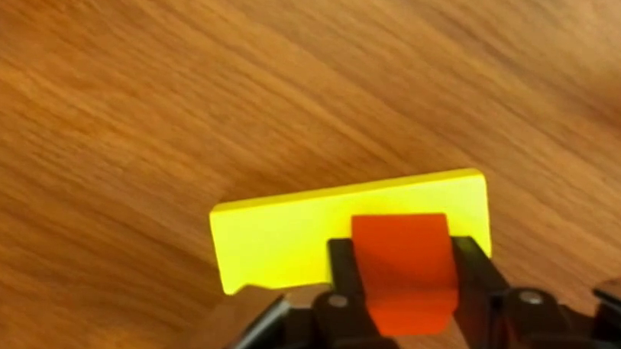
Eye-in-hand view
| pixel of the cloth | Not in frame |
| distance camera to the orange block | 0.155 m |
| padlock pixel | Not visible |
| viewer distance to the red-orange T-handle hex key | Not in the image |
